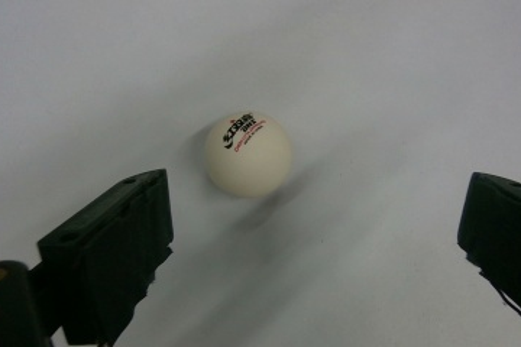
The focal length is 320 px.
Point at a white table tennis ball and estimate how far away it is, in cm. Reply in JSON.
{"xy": [249, 153], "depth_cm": 12.7}
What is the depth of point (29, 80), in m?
0.16
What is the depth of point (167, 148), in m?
0.16
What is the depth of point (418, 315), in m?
0.16
